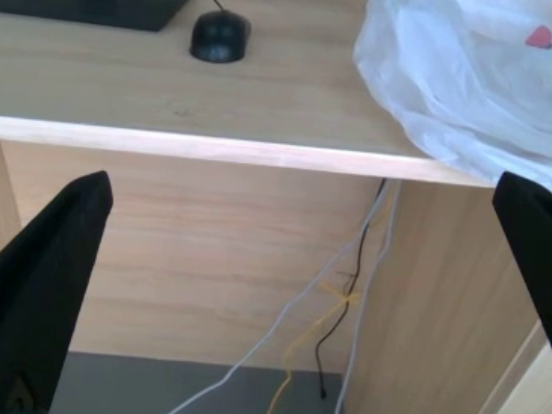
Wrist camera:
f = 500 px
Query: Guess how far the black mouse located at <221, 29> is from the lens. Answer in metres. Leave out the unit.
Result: 0.419
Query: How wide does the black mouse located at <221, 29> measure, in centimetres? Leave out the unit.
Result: 4.8
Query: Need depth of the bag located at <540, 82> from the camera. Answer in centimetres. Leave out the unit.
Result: 24.7
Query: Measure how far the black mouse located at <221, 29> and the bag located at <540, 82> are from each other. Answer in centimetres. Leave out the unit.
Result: 26.3
